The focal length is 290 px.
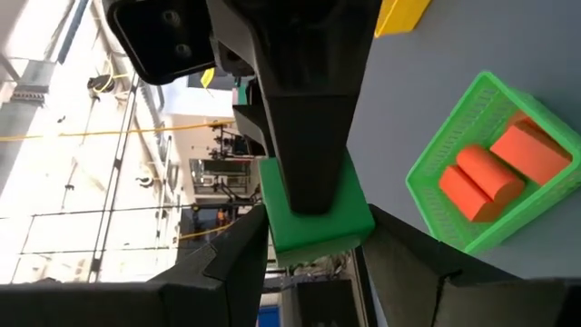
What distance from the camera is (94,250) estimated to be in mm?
3158

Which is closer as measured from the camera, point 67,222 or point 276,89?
point 276,89

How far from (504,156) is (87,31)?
4.809 metres

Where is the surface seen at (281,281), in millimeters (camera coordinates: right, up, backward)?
(-102, -1065, -2723)

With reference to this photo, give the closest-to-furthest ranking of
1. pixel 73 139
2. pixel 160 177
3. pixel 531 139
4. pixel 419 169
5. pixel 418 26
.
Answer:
pixel 531 139 < pixel 419 169 < pixel 418 26 < pixel 73 139 < pixel 160 177

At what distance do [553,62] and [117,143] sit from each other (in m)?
4.262

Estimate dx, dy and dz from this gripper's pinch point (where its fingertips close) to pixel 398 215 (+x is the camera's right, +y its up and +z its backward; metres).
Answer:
(0.157, -0.059, -0.357)

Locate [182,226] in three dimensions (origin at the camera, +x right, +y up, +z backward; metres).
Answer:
(-1.179, -0.646, -3.144)

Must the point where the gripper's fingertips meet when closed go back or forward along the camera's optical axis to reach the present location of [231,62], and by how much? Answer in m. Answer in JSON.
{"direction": "forward", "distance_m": 0.042}

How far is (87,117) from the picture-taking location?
3552mm

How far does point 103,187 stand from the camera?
3.575m

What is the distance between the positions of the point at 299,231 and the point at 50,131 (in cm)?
400.5

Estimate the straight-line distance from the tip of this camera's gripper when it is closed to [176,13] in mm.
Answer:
115

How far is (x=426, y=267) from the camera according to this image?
0.065 metres

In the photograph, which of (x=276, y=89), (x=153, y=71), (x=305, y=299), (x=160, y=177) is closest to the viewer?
(x=276, y=89)

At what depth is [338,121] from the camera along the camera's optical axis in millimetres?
76

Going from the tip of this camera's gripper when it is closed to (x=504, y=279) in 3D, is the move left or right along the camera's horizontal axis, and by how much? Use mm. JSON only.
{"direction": "right", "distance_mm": 30}

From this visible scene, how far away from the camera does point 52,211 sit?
3002 millimetres

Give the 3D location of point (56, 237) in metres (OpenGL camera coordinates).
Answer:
(-2.416, -0.728, -2.971)

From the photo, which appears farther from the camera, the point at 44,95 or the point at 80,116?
the point at 80,116

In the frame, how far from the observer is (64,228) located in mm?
3043

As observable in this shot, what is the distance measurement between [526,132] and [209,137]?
467.7 centimetres

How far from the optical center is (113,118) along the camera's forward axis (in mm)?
3903

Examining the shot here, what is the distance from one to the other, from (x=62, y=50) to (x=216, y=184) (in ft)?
8.082

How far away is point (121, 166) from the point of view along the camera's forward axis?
3.715 m

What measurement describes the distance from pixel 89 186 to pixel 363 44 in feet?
13.534

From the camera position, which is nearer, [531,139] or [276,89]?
[276,89]
